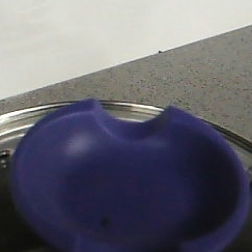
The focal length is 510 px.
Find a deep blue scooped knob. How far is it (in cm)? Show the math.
Position in the image: (127, 190)
Opposite edges: (10, 181), (250, 202)
Apparent size = sqrt((250 - 10)**2 + (202 - 181)**2) = 241 px
Physical size ~ 5.9 cm
Distance = focal length * physical size / apparent size = 510 * 5.9 / 241 = 12.5 cm
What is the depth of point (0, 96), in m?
0.45
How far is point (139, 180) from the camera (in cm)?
14.0
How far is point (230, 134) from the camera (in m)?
0.23
